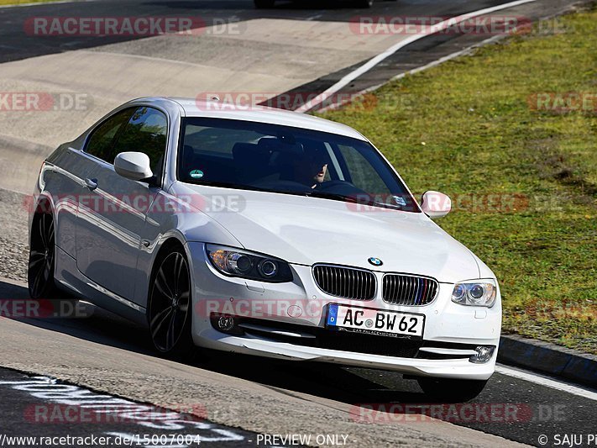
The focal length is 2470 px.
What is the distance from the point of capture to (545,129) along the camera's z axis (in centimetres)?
3796

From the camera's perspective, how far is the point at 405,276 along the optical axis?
1388cm

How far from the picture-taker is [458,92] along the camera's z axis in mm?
43308

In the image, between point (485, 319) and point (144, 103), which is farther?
point (144, 103)

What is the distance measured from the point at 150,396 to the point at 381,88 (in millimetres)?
32057

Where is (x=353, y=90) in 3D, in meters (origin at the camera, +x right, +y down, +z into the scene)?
(0.97, -2.33, 43.09)

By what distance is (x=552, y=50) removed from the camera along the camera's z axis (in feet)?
162

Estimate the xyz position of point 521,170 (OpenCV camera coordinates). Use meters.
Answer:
(3.05, -0.74, 33.84)

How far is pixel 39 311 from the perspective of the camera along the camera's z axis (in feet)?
58.4

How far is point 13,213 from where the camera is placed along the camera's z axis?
26.9m

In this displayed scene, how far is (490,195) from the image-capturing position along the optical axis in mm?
31371

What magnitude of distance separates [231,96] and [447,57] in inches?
361

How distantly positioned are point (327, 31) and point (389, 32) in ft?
4.71

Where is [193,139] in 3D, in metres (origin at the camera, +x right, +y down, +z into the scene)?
(-0.69, -0.55, 16.24)

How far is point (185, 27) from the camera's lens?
55441 millimetres

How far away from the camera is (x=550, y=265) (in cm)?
2372

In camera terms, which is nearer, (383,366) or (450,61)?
(383,366)

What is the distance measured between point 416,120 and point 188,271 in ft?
86.1

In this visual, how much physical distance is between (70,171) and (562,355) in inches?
150

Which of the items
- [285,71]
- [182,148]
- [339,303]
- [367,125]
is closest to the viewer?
[339,303]

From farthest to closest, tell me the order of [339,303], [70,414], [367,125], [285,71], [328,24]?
[328,24] > [285,71] > [367,125] > [339,303] > [70,414]

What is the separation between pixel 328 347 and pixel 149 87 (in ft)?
92.9

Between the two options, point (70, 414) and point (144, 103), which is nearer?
point (70, 414)
